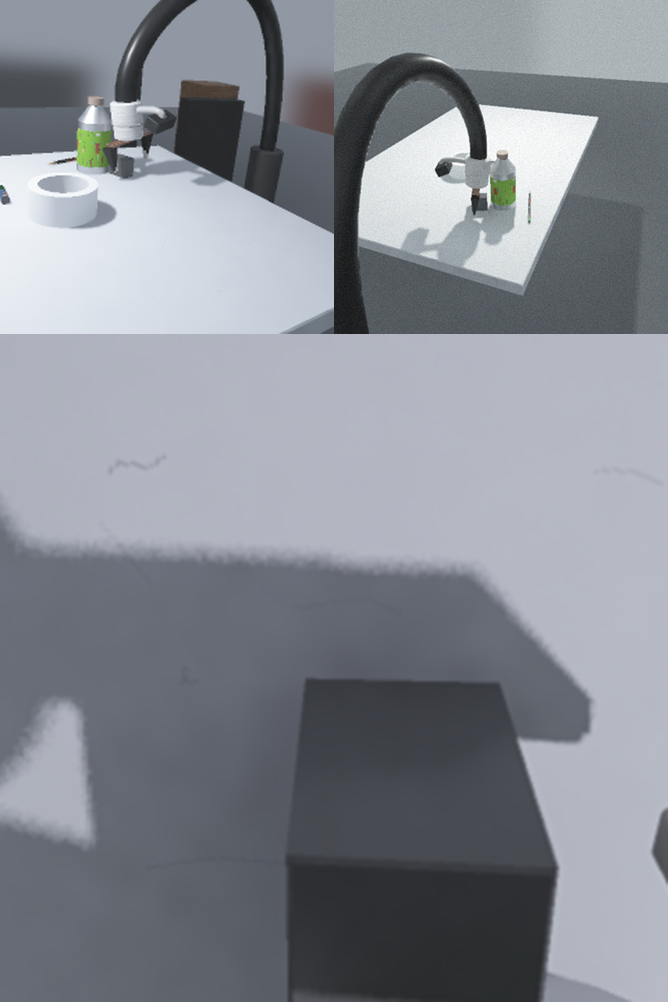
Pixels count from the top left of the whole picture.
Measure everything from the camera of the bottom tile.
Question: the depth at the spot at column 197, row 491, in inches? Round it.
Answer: 5

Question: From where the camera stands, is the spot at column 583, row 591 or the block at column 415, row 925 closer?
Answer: block at column 415, row 925

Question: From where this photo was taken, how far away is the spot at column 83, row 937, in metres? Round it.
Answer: 0.15

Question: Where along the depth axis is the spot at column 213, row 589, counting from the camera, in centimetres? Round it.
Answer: 12

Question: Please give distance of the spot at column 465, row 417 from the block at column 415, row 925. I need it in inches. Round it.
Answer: 2

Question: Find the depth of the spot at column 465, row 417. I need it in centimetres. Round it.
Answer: 11

